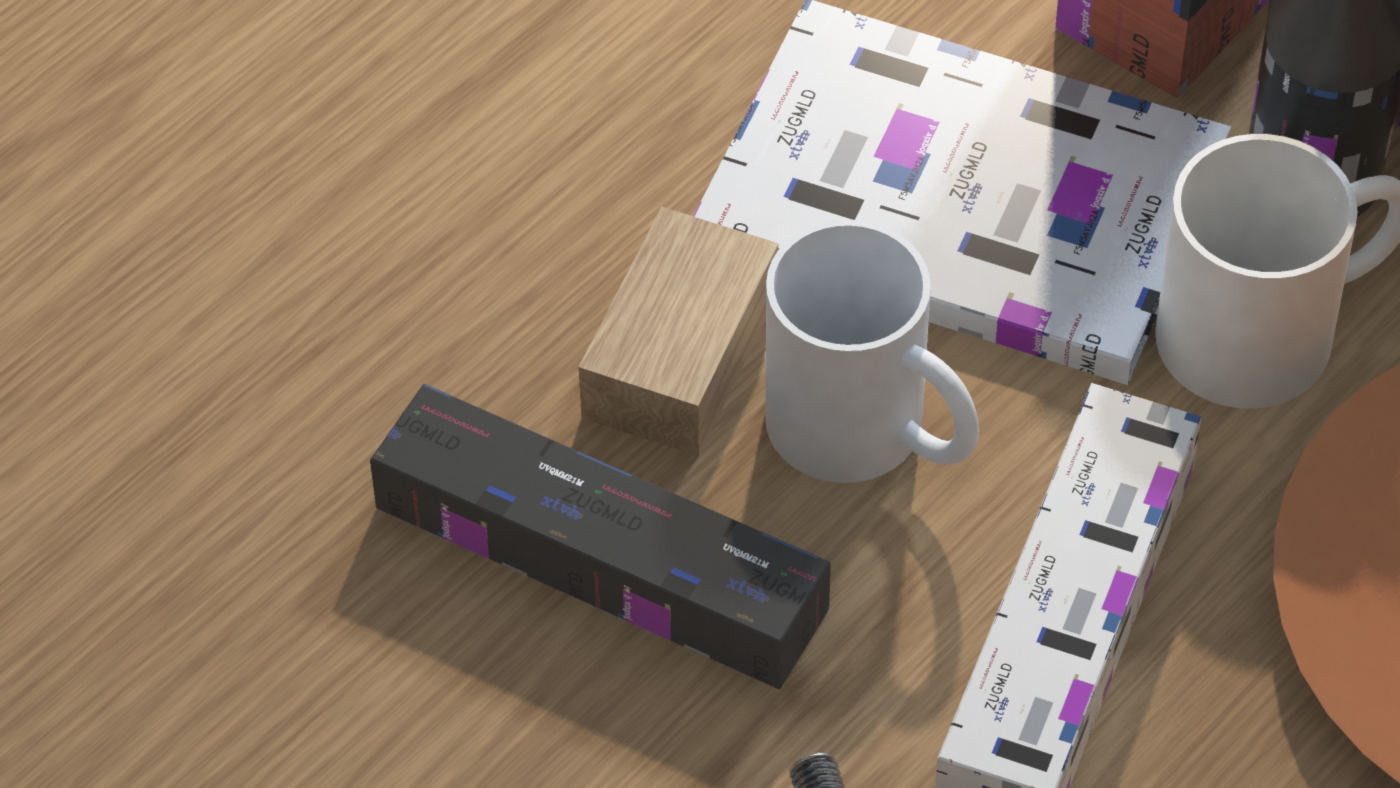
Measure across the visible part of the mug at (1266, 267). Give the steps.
Physical span ≈ 11.7 cm
Opposite edges: (1215, 402), (1312, 147)
Apparent span = √((1312 - 1215)² + (402 - 147)²) = 273 px
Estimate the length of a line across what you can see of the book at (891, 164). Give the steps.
Physical span ≈ 19.6 cm
Opposite edges: (744, 117), (1165, 251)
Apparent span = √((1165 - 744)² + (251 - 117)²) = 442 px
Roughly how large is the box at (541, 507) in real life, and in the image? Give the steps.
Physical span ≈ 19.5 cm
Opposite edges: (385, 437), (815, 630)
Apparent span = √((815 - 385)² + (630 - 437)²) = 471 px
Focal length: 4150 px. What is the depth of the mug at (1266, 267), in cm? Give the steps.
Distance from the camera = focal length × physical span / apparent span = 4150 × 11.7 / 273 = 177.9 cm
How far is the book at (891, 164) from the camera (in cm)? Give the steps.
Distance from the camera = focal length × physical span / apparent span = 4150 × 19.6 / 442 = 184.0 cm
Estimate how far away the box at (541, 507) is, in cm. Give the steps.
Distance from the camera = focal length × physical span / apparent span = 4150 × 19.5 / 471 = 171.8 cm
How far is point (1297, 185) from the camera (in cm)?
174.6
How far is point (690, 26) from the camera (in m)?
1.888
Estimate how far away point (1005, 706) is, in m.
1.631
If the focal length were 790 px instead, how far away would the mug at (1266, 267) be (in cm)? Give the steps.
Distance from the camera = focal length × physical span / apparent span = 790 × 11.7 / 273 = 33.9 cm
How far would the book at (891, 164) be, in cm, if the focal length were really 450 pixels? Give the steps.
Distance from the camera = focal length × physical span / apparent span = 450 × 19.6 / 442 = 20.0 cm
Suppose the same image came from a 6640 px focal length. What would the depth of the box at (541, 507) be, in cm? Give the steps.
Distance from the camera = focal length × physical span / apparent span = 6640 × 19.5 / 471 = 274.9 cm
